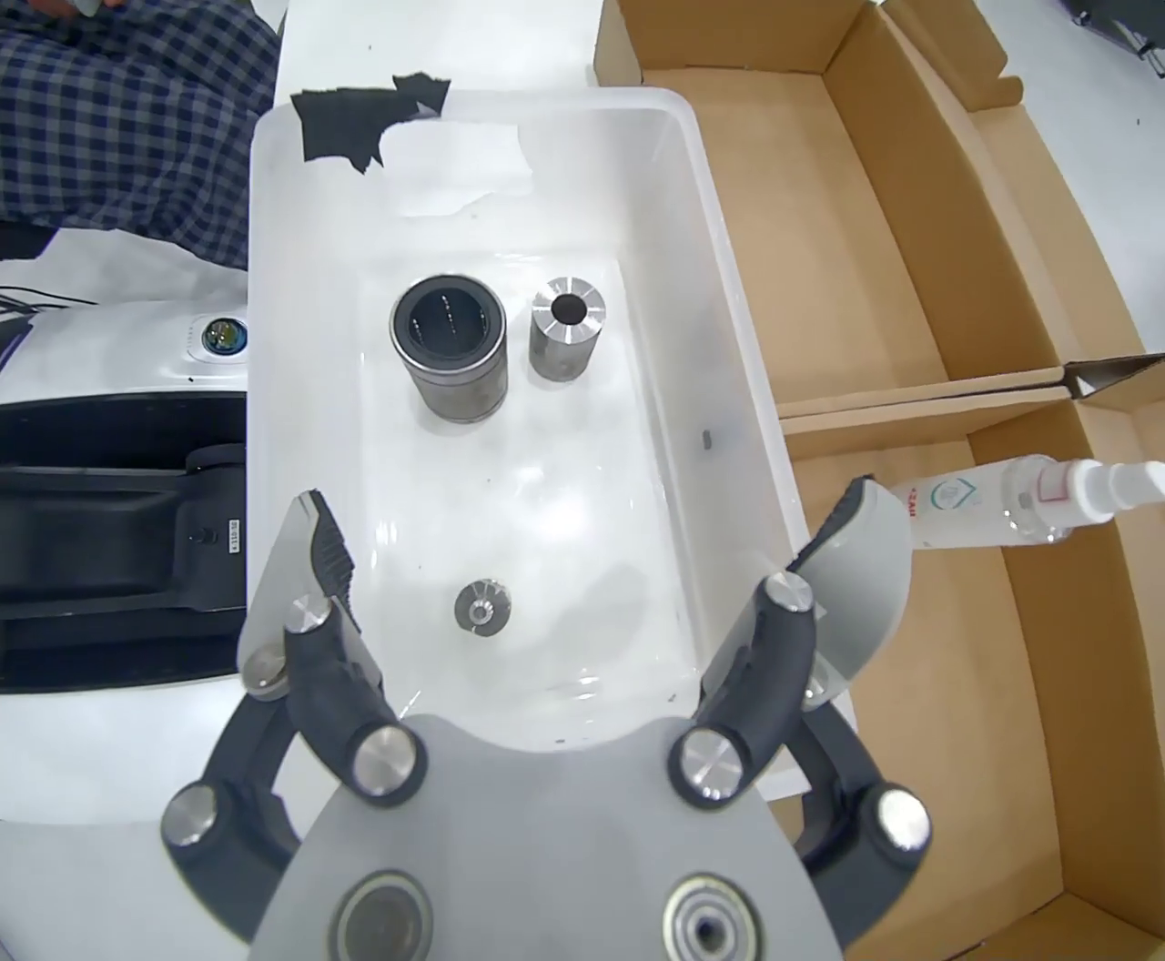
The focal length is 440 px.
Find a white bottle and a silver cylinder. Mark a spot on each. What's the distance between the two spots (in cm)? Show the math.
White bottle: pixel (1033, 499), depth ≈ 16.5 cm
Silver cylinder: pixel (568, 311), depth ≈ 22.1 cm
Gap in the image plane ≈ 21.4 cm
Depth gap = 22.1 − 16.5 = 5.6 cm
Distance = √(gap in the image plane² + depth gap²) = √(21.4² + 5.6²) = 22.1 cm
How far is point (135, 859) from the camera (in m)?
0.382
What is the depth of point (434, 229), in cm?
25.2
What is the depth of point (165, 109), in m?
0.389
